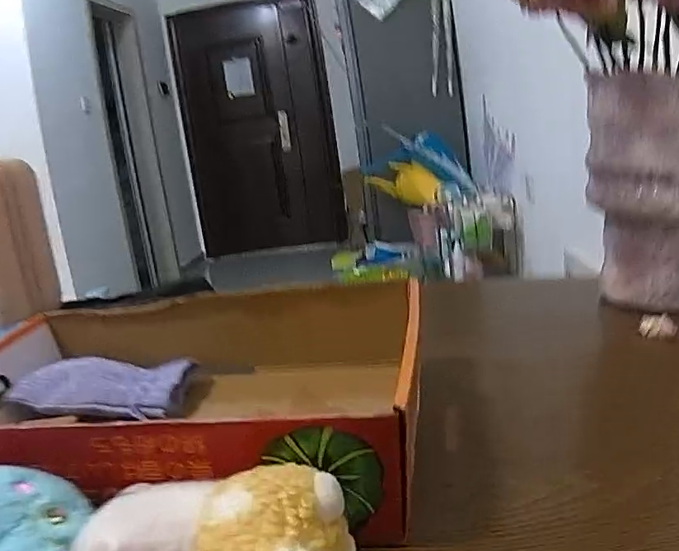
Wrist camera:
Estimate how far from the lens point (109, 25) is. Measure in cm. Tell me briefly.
The range from the camera to point (109, 25) is 379.8 centimeters.
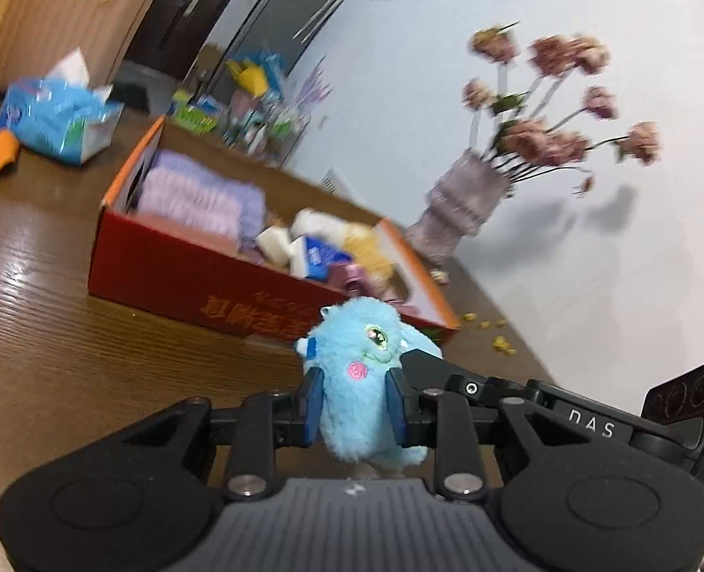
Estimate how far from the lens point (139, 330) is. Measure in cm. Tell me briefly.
The range from the camera to point (139, 330) is 22.0 centimeters.
